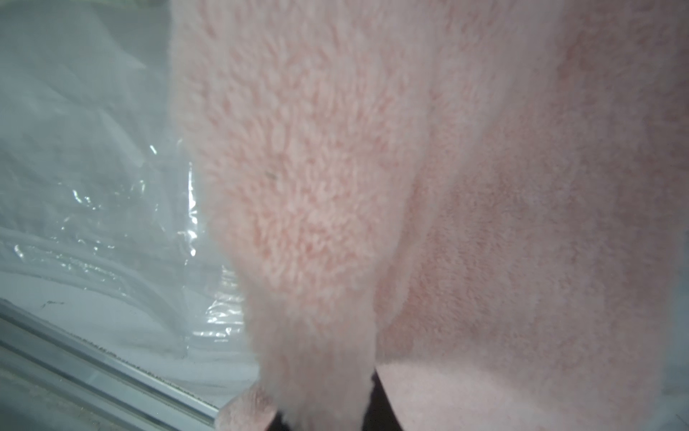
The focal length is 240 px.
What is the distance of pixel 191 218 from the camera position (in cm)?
14.0

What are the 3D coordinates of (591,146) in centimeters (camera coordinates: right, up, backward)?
(9.4, 2.4, -8.9)

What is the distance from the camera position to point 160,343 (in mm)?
168

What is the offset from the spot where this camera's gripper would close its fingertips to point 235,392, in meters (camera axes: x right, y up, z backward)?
(-0.072, -0.065, -0.075)

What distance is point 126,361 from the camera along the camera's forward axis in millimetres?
177

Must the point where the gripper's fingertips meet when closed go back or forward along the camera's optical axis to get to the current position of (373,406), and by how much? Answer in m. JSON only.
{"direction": "back", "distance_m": 0.030}

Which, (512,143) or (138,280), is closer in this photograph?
(512,143)

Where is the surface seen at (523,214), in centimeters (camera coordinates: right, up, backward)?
(7.4, 0.0, -9.6)

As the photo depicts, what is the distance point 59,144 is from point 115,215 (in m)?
0.05

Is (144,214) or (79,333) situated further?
(79,333)

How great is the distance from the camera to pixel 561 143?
0.293 ft

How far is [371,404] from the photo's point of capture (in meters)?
0.07

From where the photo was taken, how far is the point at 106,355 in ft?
0.59

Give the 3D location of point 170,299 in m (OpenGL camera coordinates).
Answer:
(-0.108, -0.051, -0.157)

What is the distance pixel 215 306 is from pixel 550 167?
0.18 m

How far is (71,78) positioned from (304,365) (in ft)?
0.60

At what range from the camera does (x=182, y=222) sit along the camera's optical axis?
0.465ft

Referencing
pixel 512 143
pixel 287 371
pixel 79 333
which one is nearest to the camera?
pixel 287 371

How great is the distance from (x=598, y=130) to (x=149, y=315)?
0.25 meters

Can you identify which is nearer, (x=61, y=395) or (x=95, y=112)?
(x=95, y=112)

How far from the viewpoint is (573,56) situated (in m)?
0.08

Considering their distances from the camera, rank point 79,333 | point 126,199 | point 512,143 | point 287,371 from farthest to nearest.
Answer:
point 79,333, point 126,199, point 512,143, point 287,371

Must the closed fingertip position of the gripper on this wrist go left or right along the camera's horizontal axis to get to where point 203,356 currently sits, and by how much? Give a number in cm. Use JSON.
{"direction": "left", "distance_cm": 9.2}

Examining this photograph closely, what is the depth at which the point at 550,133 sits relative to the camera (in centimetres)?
8.9

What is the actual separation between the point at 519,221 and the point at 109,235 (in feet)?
0.73

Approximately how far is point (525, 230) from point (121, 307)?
9.41 inches

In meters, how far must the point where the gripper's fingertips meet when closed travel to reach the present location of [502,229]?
0.08
